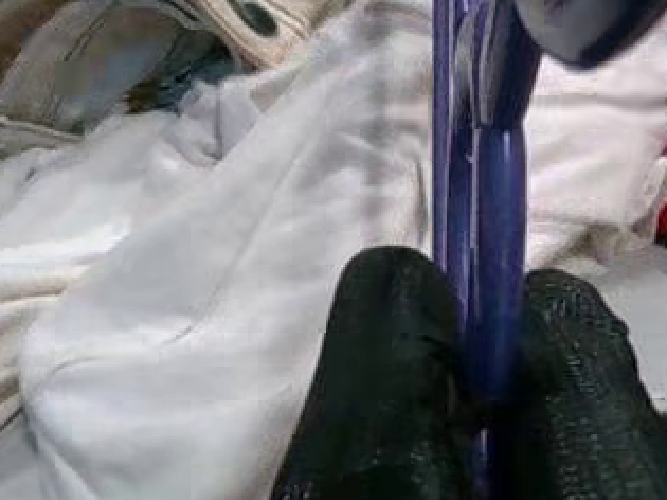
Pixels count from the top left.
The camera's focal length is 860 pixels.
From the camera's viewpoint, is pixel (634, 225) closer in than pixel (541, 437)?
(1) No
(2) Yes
1

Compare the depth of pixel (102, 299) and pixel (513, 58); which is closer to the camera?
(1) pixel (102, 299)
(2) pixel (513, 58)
2

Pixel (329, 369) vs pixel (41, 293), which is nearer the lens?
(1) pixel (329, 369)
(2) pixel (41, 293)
1

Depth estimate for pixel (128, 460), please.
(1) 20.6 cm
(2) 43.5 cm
1

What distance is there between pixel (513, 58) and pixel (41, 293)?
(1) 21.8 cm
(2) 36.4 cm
1

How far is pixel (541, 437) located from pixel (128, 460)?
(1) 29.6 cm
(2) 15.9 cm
2

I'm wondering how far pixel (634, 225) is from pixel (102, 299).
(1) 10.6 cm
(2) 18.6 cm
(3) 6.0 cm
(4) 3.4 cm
2

